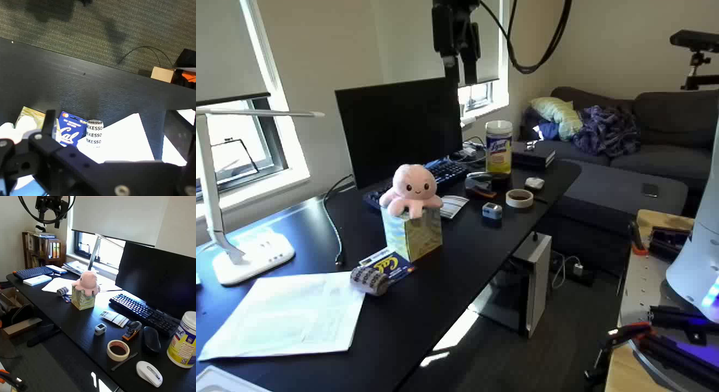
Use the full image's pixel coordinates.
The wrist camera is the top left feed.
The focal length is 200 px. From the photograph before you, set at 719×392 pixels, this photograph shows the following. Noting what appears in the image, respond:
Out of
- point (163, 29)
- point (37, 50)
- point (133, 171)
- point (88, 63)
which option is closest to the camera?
point (133, 171)

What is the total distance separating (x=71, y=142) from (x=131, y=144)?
0.677 feet

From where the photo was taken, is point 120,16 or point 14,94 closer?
point 14,94

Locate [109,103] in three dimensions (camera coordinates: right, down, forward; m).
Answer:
(0.035, 0.018, 0.644)

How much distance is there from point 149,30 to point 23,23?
32.02 inches

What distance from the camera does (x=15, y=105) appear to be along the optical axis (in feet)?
1.856

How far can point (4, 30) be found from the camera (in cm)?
114.3

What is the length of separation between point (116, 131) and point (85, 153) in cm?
12.6

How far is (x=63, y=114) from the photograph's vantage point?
1.985 ft

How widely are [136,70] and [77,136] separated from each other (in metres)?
0.910

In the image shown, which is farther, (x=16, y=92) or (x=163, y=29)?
(x=163, y=29)

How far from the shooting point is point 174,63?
1482 mm

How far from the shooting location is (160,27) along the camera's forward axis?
1390 millimetres

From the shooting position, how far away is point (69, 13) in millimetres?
1218

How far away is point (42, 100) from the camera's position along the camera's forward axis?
58.5cm

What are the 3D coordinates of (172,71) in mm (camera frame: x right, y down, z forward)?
(478, -172, 1360)

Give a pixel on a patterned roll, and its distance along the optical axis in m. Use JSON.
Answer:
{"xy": [94, 132], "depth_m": 0.603}

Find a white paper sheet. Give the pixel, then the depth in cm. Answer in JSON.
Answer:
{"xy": [125, 141], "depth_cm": 68.9}

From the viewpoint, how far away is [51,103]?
59.5cm
